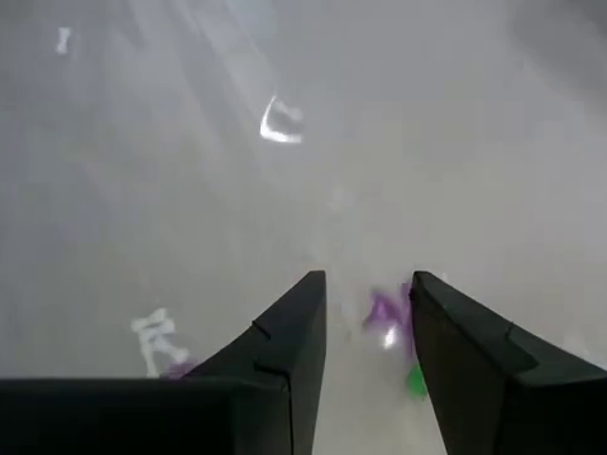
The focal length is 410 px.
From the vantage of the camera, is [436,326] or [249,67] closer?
[436,326]

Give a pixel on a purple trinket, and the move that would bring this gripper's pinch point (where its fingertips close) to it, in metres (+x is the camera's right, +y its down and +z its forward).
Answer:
(387, 310), offset (0.025, 0.026, 0.107)

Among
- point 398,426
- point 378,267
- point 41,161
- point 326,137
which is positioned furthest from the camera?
point 41,161

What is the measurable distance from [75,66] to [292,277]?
274 mm

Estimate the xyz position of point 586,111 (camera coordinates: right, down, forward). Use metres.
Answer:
(0.149, -0.061, 0.203)

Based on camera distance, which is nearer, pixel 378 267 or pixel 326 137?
pixel 378 267

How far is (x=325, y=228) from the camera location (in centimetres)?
24.0

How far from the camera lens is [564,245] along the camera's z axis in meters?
0.192

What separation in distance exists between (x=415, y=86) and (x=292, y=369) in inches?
8.67

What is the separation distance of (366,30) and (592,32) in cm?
13.1

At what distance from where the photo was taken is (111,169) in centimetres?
31.2

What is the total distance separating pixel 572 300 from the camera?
0.607ft

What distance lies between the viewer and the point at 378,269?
22.3 cm

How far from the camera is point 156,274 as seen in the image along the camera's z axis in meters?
0.274

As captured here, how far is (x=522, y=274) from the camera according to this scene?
0.196m

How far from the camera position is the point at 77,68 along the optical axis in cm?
35.6

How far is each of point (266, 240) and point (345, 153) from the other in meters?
0.071

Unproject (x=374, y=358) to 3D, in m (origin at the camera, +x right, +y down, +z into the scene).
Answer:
(0.037, 0.068, 0.212)
